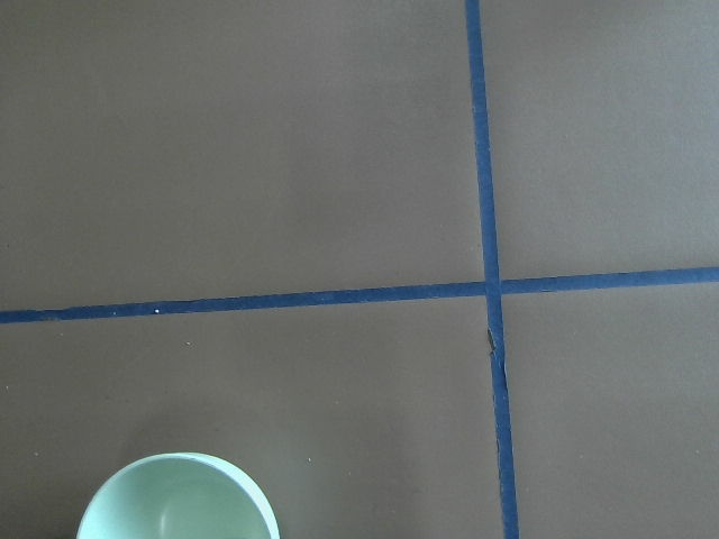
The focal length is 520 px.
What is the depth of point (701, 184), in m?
0.356
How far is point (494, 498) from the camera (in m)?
0.358
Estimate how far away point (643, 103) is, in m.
0.365
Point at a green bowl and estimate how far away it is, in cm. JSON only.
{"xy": [173, 494], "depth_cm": 37.1}
